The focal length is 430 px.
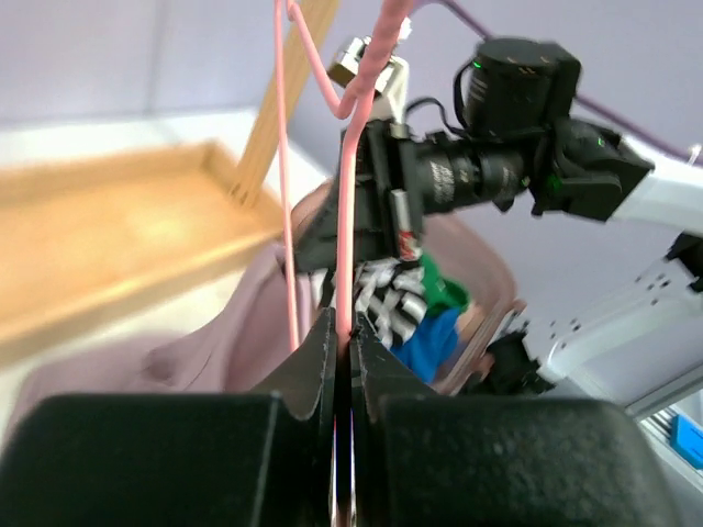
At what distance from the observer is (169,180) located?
70.3 centimetres

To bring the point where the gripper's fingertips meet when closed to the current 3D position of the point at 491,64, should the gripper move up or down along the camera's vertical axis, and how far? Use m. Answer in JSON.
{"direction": "up", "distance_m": 0.154}

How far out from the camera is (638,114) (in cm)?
66.6

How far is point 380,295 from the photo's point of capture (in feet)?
1.935

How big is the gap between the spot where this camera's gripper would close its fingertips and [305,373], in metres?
0.060

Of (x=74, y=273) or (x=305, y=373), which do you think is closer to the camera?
(x=305, y=373)

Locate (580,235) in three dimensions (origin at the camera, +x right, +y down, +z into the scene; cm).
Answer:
(41.4, -5.8, 77.4)

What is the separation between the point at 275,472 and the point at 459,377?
57.3 centimetres

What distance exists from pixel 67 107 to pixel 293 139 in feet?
1.640

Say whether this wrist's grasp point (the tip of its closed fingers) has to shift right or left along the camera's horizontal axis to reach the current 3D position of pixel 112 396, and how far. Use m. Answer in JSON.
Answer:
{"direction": "left", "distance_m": 0.018}

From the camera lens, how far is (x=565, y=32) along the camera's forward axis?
684 mm

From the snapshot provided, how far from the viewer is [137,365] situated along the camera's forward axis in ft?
1.543

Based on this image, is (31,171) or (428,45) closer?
(31,171)

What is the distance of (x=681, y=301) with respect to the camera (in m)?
0.450

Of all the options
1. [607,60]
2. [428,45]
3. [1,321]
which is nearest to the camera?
[1,321]

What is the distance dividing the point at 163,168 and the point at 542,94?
60.0 cm

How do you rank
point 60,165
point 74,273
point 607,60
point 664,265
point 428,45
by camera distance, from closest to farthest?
point 664,265 < point 74,273 < point 60,165 < point 607,60 < point 428,45

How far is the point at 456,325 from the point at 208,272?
15.72 inches

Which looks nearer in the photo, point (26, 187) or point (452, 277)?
point (26, 187)

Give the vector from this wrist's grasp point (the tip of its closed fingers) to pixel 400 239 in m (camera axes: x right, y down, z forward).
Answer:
(0.035, -0.039, 0.150)

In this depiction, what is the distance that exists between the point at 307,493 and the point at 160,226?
0.642 meters

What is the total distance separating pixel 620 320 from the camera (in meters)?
0.490

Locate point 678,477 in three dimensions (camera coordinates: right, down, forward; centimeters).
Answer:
(57.6, 37.1, 75.1)

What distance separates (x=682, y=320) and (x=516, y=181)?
0.982 ft

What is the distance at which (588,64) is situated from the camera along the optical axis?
26.81 inches

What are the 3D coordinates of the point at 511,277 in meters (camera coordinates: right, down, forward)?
(0.280, 0.017, 0.755)

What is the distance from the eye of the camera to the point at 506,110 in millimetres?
296
